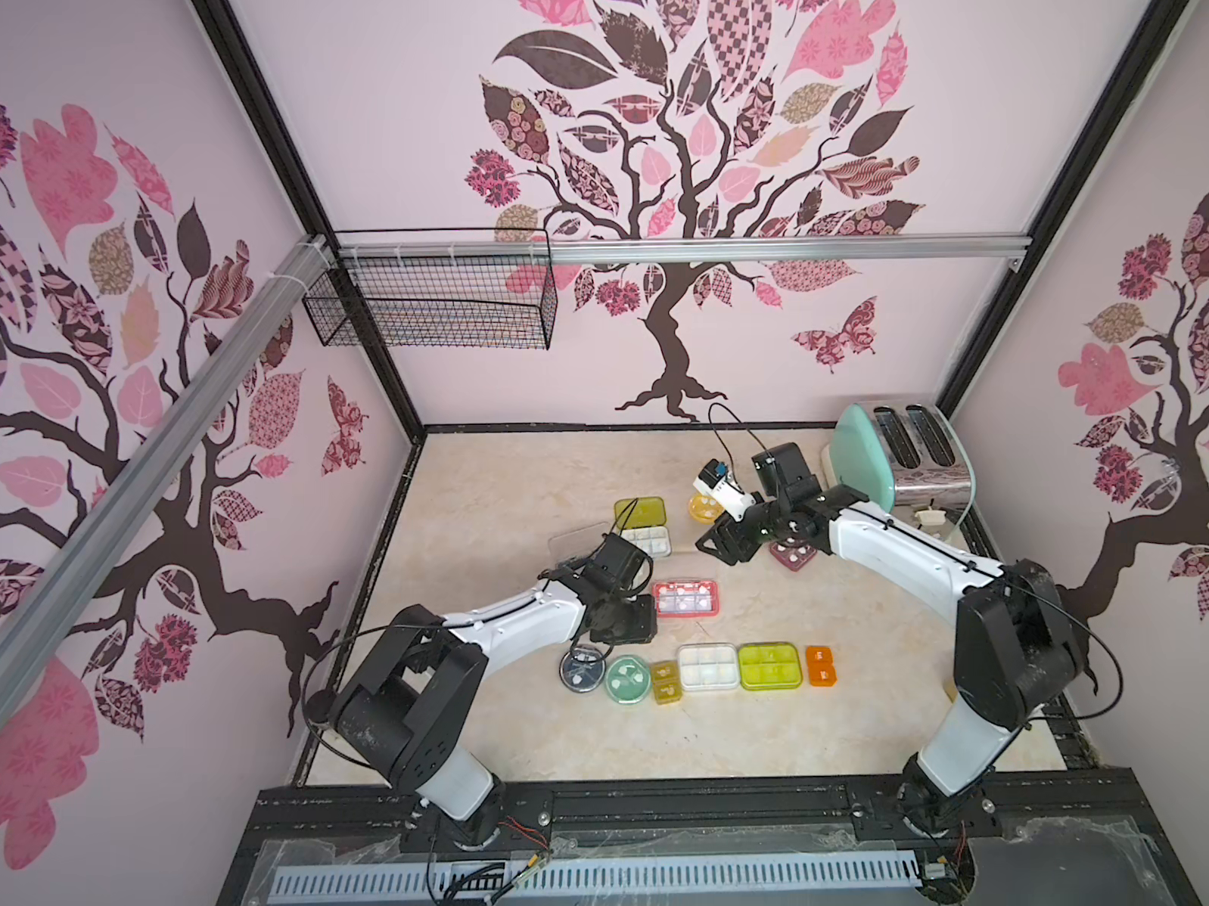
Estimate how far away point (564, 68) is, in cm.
75.6
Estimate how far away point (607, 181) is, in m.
0.877
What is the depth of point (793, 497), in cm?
70.9
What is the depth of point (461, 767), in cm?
57.3
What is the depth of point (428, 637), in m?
0.495
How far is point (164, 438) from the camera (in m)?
0.606
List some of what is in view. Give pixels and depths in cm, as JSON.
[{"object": "yellow small pillbox", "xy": [668, 687], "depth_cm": 84.5}, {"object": "lime green square pillbox", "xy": [763, 665], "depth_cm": 88.1}, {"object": "orange two-cell pillbox", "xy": [822, 671], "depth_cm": 86.4}, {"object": "green round pillbox", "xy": [627, 677], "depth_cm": 86.4}, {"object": "white square pillbox", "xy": [706, 665], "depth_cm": 87.9}, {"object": "black wire basket", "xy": [477, 301], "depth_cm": 81.2}]
